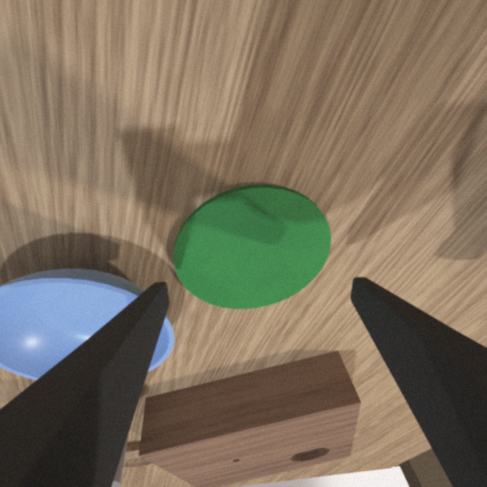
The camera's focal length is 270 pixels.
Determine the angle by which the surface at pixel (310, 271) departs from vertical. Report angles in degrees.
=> 90
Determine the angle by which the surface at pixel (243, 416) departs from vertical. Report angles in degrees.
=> 0
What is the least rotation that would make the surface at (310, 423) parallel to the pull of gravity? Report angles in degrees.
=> 90
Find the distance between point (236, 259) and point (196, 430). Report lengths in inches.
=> 6.8
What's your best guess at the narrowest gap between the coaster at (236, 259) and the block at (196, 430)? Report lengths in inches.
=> 4.0
